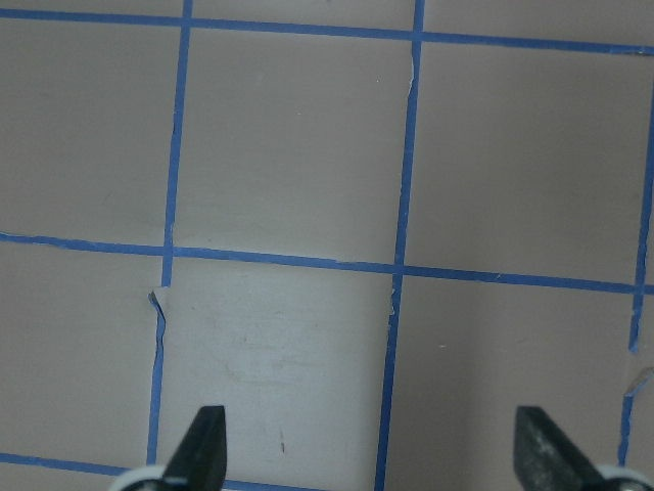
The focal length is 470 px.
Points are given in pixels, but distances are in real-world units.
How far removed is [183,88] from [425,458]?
1.498 ft

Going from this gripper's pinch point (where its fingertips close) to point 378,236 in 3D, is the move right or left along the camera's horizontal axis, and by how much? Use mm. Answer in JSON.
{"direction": "right", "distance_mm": 36}

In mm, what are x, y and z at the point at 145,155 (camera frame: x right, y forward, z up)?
(-195, 495, 93)

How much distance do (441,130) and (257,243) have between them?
222mm

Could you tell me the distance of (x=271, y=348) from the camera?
0.490 m

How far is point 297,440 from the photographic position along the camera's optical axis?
1.604 ft

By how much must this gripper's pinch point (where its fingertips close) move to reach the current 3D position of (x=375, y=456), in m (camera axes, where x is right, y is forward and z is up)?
(0.033, 0.325, -0.159)

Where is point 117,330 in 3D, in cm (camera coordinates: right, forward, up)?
(-22.6, 49.7, -9.1)

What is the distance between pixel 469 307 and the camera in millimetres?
480

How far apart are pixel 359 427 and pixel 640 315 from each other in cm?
30.5

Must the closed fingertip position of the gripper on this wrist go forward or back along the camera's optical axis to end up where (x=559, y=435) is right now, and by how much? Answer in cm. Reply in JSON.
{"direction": "back", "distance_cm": 3.6}

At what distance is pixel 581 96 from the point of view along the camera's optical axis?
475mm

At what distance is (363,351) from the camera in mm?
485

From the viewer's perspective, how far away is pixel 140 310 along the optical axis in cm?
49.6

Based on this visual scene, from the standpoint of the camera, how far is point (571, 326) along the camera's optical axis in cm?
47.6

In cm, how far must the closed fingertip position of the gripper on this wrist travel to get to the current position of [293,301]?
33.2

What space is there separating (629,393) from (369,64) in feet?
1.391

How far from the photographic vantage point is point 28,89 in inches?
19.70

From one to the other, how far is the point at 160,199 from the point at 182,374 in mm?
184

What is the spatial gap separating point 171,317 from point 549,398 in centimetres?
39.6

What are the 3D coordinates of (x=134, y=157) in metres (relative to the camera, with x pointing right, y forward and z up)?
(-0.207, 0.495, 0.092)

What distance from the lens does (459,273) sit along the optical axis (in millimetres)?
480
